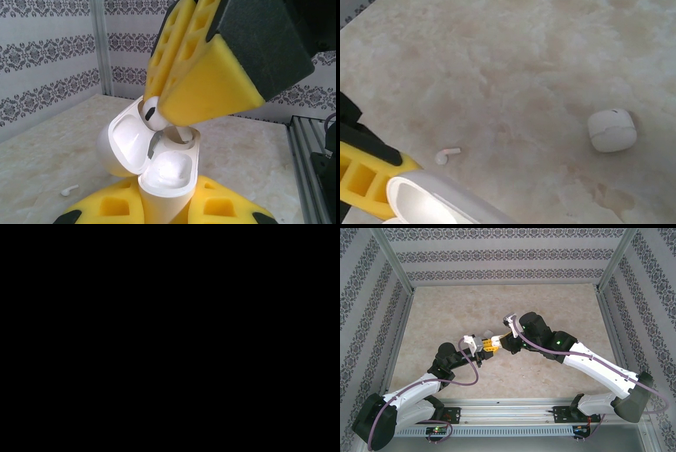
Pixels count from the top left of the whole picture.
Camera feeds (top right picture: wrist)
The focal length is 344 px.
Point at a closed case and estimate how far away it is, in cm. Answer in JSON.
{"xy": [612, 130], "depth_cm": 35.2}
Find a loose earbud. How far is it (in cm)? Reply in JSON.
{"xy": [446, 154], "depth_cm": 42.0}
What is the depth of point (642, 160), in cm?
35.3
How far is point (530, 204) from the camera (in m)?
0.365
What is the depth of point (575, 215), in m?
0.347
